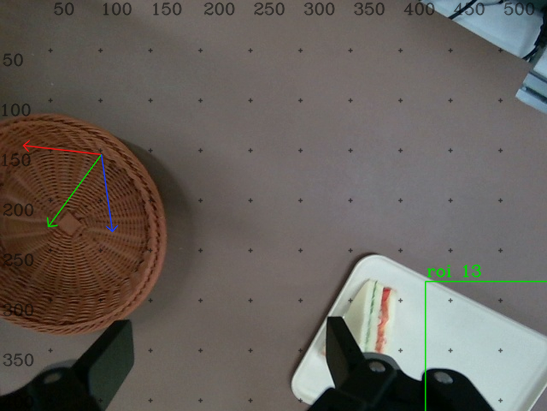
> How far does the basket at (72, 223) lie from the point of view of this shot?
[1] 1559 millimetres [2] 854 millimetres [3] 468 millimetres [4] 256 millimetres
[3] 468 millimetres
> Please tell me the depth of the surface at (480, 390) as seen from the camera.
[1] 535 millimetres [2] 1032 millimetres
[1] 535 millimetres
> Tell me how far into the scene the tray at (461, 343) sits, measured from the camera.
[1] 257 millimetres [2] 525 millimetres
[2] 525 millimetres
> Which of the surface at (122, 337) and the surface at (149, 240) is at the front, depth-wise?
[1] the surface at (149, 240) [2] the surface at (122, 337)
[2] the surface at (122, 337)
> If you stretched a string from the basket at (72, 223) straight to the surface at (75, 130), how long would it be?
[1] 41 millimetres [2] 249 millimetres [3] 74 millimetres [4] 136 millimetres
[4] 136 millimetres
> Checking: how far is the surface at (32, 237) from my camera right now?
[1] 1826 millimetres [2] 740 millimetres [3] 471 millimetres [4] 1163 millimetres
[3] 471 millimetres
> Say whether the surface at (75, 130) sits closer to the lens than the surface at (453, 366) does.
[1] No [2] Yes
[2] Yes
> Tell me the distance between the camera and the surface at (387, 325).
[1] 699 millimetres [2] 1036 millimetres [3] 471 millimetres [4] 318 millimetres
[3] 471 millimetres
